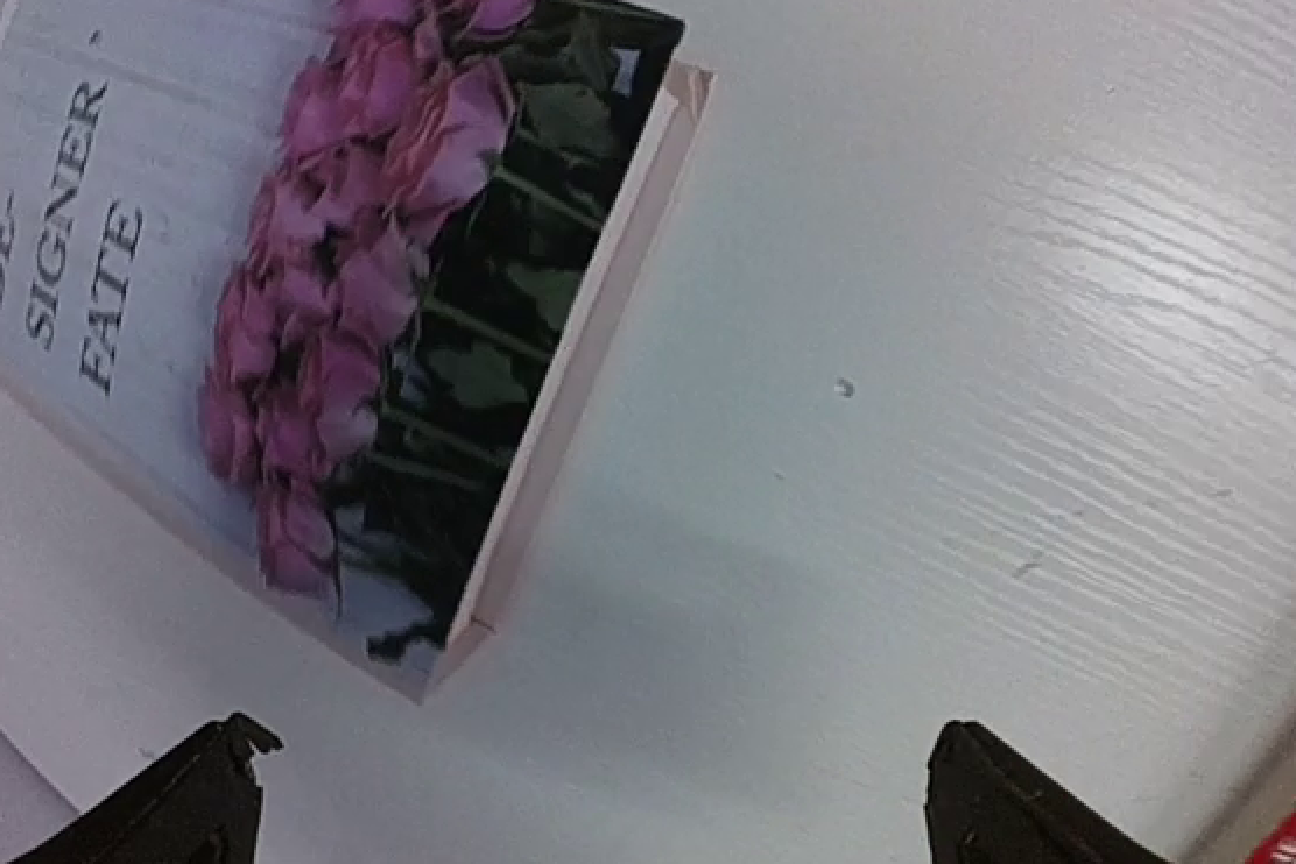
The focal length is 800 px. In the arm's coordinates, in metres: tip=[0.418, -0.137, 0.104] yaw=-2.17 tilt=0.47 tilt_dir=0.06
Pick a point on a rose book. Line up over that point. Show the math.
Rose book: at (318, 268)
Where the gripper would land: (721, 559)
Error right in the image ≈ -0.080 m
Error up in the image ≈ 0.069 m
Image right, in the arm's axes = (cos(yaw), sin(yaw)) = (cos(-2.17), sin(-2.17)) = (-0.564, -0.826)
Image up, in the arm's axes = (-sin(yaw), cos(yaw)) = (0.826, -0.564)
Move = error right · image right + error up · image up = -0.080 · (-0.564, -0.826) + 0.069 · (0.826, -0.564) = (0.102, 0.027) m
New position = tip + move = (0.418, -0.137) + (0.102, 0.027) = (0.520, -0.110) m
Length of the move = √(0.102² + 0.027²) = 0.106 m
Lined up before moving (within 0.02 m)? 0.106 ≥ 0.02, so no
